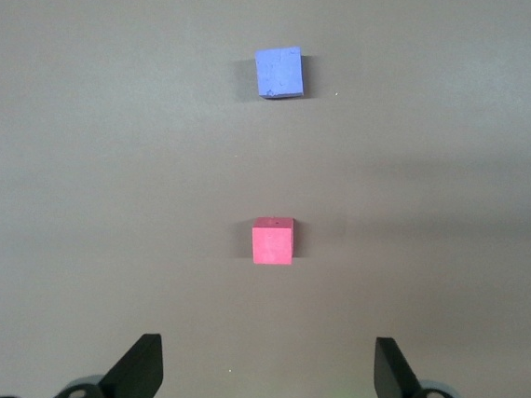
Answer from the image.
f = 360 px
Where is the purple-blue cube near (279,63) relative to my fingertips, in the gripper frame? 0.6 centimeters to the left, 24.5 centimeters up, 34.4 centimeters forward
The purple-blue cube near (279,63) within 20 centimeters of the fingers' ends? no
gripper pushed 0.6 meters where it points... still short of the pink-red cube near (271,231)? no
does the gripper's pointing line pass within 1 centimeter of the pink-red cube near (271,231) no
